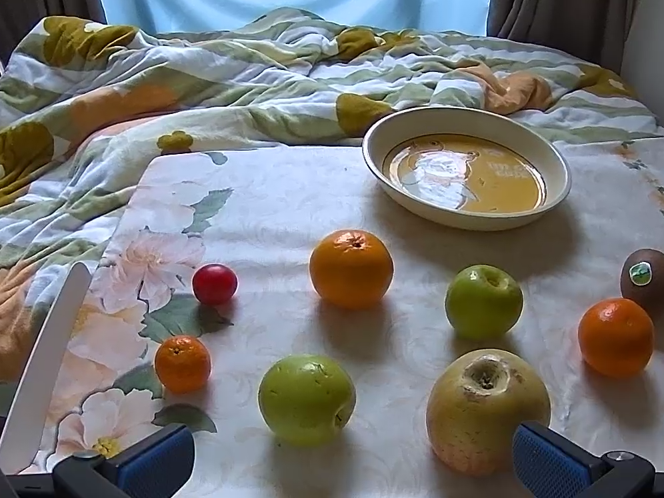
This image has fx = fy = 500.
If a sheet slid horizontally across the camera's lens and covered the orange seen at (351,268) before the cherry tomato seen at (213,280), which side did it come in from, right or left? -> Right.
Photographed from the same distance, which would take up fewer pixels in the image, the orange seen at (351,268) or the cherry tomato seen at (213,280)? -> The cherry tomato.
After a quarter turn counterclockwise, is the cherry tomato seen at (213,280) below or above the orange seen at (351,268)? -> Below.
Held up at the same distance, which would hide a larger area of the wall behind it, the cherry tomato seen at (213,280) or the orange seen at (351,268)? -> The orange.
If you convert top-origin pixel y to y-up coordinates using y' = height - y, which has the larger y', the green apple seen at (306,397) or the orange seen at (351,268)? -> The orange.
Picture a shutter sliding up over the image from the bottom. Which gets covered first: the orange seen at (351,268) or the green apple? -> The green apple.
